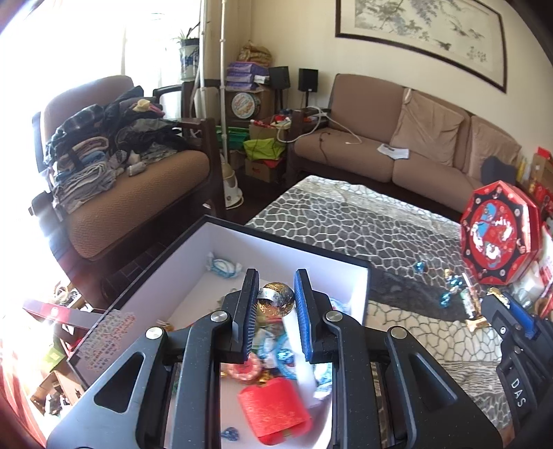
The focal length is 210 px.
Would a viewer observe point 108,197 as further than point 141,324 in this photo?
Yes

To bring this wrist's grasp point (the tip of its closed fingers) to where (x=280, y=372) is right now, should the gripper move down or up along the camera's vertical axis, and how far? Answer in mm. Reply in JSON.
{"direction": "down", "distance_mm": 158}

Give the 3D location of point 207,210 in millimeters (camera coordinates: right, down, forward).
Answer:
(-370, -64, 1136)

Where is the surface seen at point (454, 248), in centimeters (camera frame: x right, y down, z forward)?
(54.4, 7.8, 47.3)

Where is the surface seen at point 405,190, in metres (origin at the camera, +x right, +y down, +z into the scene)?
(0.746, -0.184, 1.044)

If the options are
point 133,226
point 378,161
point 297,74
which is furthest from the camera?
point 297,74

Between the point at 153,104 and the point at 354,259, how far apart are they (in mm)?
1057

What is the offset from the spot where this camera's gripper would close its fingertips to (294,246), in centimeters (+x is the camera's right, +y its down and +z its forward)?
(3.0, 0.2, 19.0)

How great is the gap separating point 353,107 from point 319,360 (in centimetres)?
176.1

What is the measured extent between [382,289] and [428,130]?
1.408 metres

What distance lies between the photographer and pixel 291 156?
1.328 meters

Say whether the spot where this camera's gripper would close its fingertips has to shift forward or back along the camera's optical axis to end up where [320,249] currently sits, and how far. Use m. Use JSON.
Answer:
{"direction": "forward", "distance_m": 0.180}

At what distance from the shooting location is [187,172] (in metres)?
0.840

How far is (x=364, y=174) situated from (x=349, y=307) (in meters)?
0.986

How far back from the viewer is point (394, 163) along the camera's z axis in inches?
41.74

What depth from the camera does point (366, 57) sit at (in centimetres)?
128.8

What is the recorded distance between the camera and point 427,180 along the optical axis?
0.956 meters

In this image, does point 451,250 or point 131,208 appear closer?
point 451,250

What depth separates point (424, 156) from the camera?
118.7 centimetres

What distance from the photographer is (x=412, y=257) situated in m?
0.449

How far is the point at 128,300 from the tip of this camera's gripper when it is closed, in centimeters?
21.9

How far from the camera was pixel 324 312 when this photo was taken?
0.084 metres

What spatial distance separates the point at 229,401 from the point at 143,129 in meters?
0.958

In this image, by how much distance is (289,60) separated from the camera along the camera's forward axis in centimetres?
158.1

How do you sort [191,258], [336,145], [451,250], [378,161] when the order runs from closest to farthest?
[191,258] < [451,250] < [378,161] < [336,145]

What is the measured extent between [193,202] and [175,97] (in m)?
0.749

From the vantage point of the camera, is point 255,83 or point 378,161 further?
point 255,83
